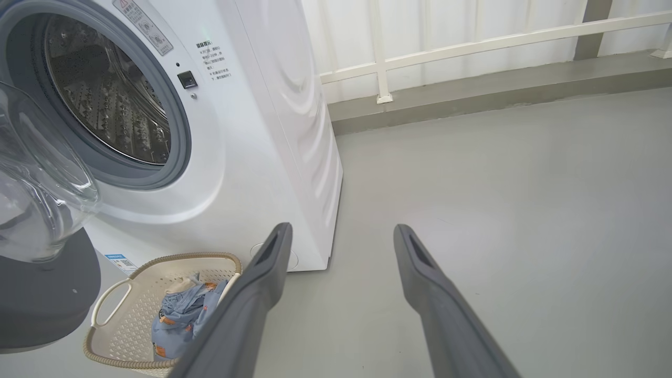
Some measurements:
<question>Is the gap between the camera and the surface at (349, 107) smaller than 89 cm?</question>
<answer>no</answer>
<question>Of the surface at (286, 213) and the surface at (209, 254), which is a longer way from the camera?</question>
<answer>the surface at (209, 254)</answer>
<question>is the surface at (358, 21) nearer to camera compared to the surface at (115, 160)</question>
<answer>no</answer>
<question>Between the surface at (598, 91) and the surface at (44, 71), what's closest to the camera?</question>
<answer>the surface at (44, 71)</answer>
